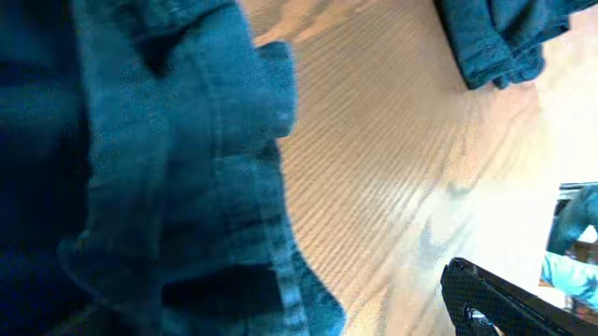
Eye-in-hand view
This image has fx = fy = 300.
Q1. gripper to the garment at 509,31: go left or go right? Reply in plain English.
A1. Confirmed: right.

Q2. Going by the picture from the wrist, should the gripper shift up or shift down to point at the garment at 509,31? Reply in plain English.
A2. Camera frame says up.

Q3. how far forward along the gripper's axis is the garment at 509,31 relative to the finger tips
No need to be exact. Reply in plain English.
A3. Estimated 13 inches.

